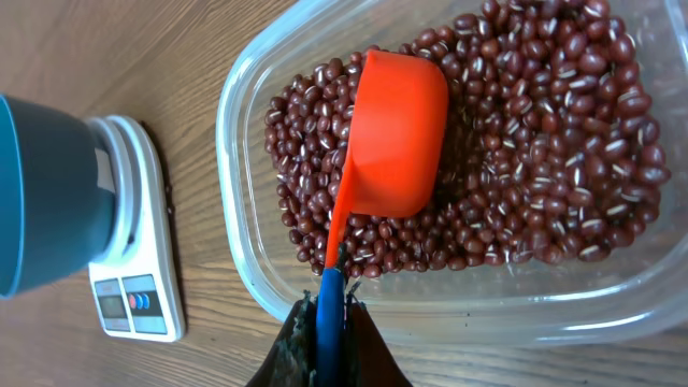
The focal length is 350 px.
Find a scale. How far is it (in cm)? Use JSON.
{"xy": [132, 275], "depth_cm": 32.3}
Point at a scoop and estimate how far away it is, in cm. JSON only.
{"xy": [402, 97], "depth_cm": 11.2}
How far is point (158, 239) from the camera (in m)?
0.30
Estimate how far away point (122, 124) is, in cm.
32.4
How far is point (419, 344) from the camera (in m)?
0.18
